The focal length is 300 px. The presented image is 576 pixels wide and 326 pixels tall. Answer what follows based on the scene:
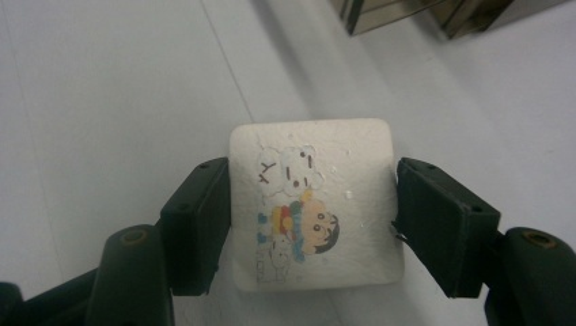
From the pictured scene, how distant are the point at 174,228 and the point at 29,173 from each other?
0.340 feet

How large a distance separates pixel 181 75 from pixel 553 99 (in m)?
0.169

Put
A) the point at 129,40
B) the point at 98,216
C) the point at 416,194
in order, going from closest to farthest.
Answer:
the point at 416,194 < the point at 98,216 < the point at 129,40

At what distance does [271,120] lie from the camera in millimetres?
130

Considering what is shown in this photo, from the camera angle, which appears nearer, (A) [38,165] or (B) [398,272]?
(B) [398,272]

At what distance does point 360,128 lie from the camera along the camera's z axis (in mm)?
91

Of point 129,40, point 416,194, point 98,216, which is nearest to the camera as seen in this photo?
point 416,194

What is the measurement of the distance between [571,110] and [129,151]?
0.195 meters

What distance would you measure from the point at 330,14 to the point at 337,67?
30mm

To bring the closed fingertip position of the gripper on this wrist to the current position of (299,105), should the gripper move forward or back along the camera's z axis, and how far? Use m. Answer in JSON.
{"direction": "forward", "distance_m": 0.019}

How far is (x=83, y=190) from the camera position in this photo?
0.122 meters

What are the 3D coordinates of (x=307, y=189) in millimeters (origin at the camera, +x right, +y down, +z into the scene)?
(6, 8, 86)

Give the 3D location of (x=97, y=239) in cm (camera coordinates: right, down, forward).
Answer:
(-7.6, 3.1, 11.7)

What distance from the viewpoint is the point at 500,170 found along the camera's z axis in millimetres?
124

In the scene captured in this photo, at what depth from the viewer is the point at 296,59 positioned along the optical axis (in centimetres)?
13.8

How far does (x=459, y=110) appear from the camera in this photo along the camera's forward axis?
0.131 meters

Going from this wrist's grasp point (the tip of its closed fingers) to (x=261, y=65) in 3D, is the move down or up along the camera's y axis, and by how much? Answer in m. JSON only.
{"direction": "up", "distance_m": 0.051}

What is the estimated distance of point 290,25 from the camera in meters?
0.143

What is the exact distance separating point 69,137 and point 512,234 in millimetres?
160

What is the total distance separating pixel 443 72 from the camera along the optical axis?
0.136m

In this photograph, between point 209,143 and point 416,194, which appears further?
point 209,143

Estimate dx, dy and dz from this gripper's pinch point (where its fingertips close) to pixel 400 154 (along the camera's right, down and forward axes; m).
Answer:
(0.039, -0.010, 0.013)

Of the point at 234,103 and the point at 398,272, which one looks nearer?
the point at 398,272

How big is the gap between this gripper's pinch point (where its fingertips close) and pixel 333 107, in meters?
0.038

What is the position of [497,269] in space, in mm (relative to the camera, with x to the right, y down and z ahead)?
(44, 23, 62)

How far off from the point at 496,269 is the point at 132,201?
0.123 metres

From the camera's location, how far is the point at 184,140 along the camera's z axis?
128mm
